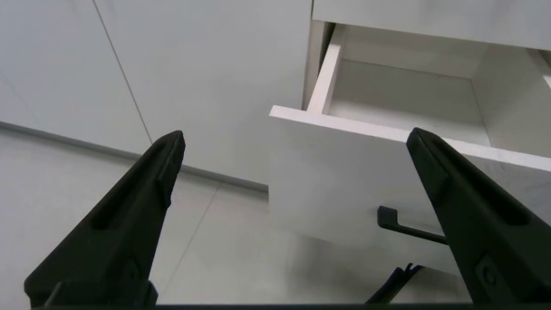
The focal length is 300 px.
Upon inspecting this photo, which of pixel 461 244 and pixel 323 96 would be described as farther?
pixel 323 96

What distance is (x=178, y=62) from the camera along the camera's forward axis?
1.847 ft

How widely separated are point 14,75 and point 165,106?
425 mm

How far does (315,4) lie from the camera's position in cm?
42.0

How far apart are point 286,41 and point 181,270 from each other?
59.2 centimetres

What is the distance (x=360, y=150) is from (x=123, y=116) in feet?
2.170

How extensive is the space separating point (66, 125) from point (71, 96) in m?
0.153

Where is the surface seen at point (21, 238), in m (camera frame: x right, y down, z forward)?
(-0.702, 0.231, 0.803)

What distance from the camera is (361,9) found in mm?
408

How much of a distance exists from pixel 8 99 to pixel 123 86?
45.0 centimetres

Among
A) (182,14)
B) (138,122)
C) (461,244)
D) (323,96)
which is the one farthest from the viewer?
(138,122)

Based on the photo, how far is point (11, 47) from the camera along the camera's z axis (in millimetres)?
664

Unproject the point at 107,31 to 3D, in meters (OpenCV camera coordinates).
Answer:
(-0.318, -0.233, 0.555)

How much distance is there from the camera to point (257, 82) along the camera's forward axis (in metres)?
0.542

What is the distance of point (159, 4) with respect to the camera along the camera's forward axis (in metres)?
0.486

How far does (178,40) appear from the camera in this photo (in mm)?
527

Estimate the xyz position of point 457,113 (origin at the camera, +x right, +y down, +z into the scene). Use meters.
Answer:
(0.331, -0.075, 0.536)

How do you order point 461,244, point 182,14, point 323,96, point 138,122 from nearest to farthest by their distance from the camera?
point 461,244
point 323,96
point 182,14
point 138,122

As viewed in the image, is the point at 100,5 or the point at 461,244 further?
the point at 100,5

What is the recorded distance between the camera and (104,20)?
21.29 inches

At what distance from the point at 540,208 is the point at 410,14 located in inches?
11.03

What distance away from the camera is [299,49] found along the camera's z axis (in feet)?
1.557
